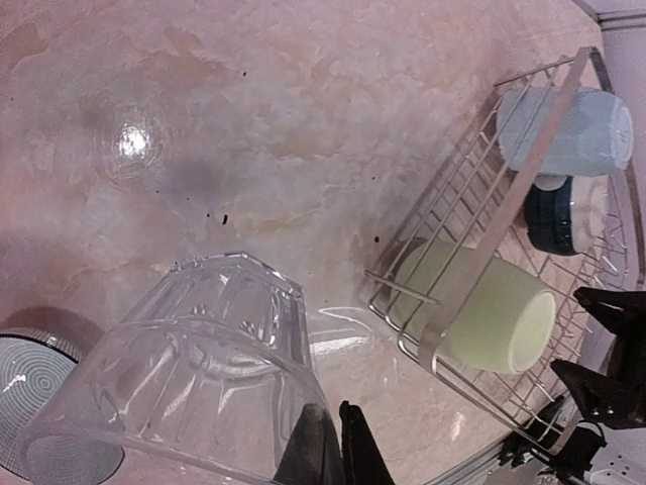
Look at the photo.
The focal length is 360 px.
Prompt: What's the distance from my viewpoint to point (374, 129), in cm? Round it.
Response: 26 cm.

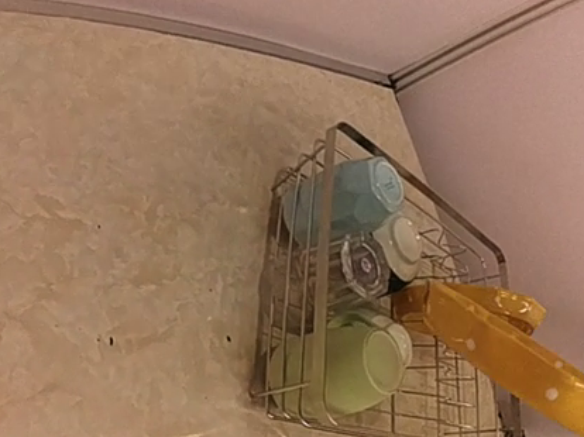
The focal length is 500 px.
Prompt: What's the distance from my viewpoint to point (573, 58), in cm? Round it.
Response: 74 cm.

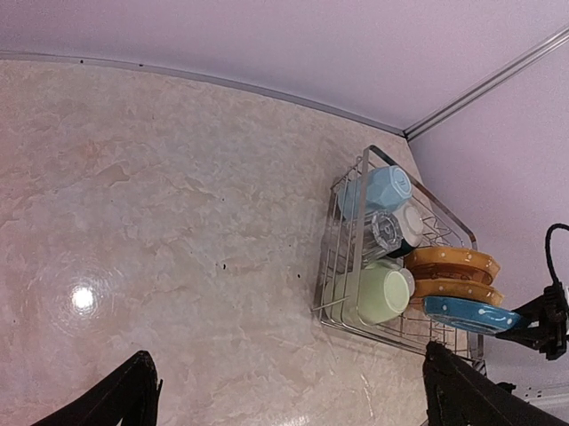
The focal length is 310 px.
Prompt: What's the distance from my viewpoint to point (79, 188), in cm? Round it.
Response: 32 cm.

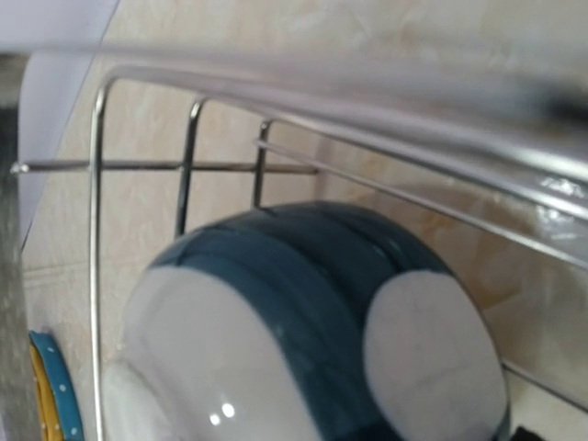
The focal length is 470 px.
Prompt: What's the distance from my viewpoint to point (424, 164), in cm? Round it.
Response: 14 cm.

